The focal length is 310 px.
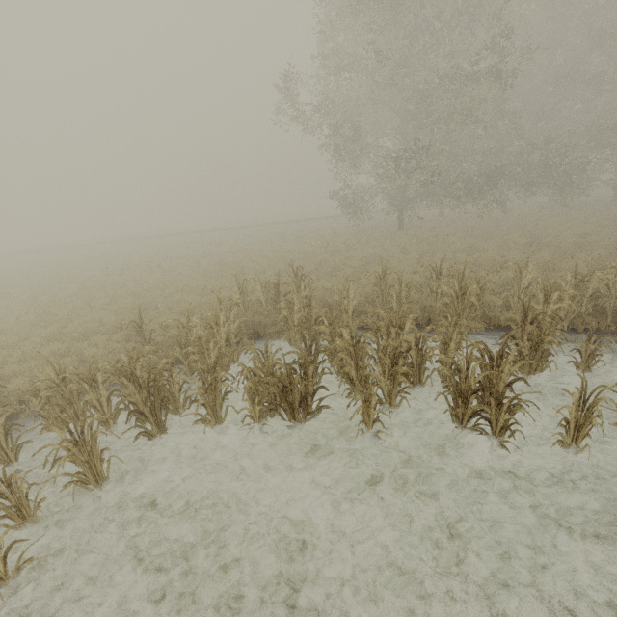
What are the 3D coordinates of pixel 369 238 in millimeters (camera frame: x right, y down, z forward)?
(4400, -5023, 22172)

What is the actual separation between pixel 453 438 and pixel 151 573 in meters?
4.96

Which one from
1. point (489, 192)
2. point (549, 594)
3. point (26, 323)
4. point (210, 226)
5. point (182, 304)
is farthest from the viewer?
point (210, 226)

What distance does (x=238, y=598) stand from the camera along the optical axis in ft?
12.2

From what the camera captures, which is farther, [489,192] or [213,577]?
[489,192]

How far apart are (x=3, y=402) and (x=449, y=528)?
9037 millimetres

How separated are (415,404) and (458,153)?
63.1 feet

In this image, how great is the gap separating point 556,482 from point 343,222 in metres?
30.6

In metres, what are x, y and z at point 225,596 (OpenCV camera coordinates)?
(-1.02, 3.51, 3.76)

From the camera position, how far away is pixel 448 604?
11.4 ft

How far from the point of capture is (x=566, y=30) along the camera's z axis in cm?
1805

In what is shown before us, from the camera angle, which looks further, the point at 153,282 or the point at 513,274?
the point at 153,282

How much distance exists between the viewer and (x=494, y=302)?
8.80 meters

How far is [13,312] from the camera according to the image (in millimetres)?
13469

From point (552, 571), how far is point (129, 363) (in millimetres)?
6731

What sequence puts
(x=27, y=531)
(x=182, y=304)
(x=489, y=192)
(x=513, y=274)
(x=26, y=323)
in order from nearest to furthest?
(x=27, y=531) → (x=513, y=274) → (x=182, y=304) → (x=26, y=323) → (x=489, y=192)

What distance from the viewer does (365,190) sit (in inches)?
948

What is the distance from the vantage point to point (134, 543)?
438cm

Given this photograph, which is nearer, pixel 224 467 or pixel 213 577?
pixel 213 577

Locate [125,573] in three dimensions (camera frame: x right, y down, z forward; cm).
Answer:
(-240, 347, 405)

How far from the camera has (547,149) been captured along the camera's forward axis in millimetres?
18547
